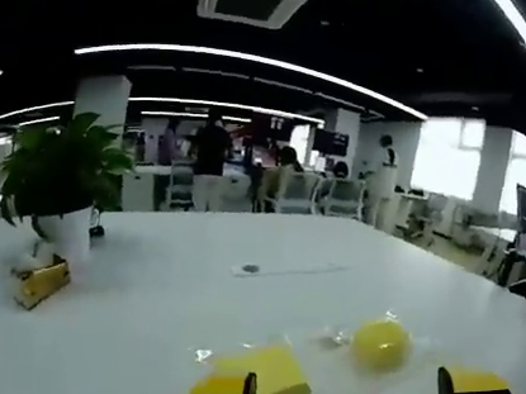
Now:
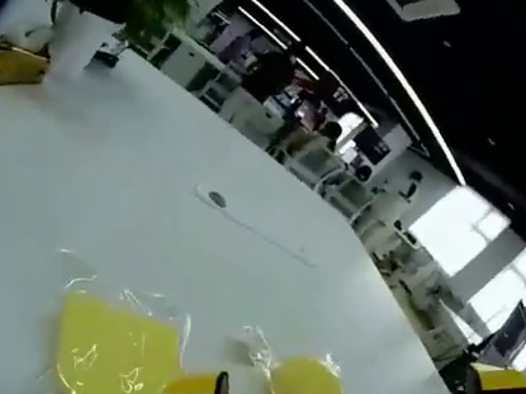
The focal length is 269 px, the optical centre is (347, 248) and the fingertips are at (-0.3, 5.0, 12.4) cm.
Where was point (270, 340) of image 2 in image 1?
[343, 324]
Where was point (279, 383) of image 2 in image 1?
[358, 343]
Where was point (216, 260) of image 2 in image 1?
[278, 302]
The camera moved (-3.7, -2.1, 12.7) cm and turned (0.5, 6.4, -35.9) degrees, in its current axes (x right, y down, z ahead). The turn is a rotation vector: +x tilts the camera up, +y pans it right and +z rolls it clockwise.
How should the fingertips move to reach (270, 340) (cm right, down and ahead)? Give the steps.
In image 1: (343, 324)
Lens distortion: too large to triangulate
Estimated depth ≈ 29.6 cm
Right of the camera ≈ -9.1 cm
Down from the camera ≈ 10.9 cm
From the fingertips = (right, down, depth) - fingertips = (-9.1, 10.9, 29.6) - (-0.3, 5.0, 12.4) = (-8.8, 5.9, 17.2) cm
Between the fingers? no
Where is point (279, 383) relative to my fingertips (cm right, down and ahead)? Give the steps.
In image 1: (358, 343)
Lens distortion: too large to triangulate
Estimated depth ≈ 21.8 cm
Right of the camera ≈ -6.2 cm
Down from the camera ≈ 12.3 cm
From the fingertips = (right, down, depth) - fingertips = (-6.2, 12.3, 21.8) - (-0.3, 5.0, 12.4) = (-5.9, 7.3, 9.4) cm
Between the fingers? no
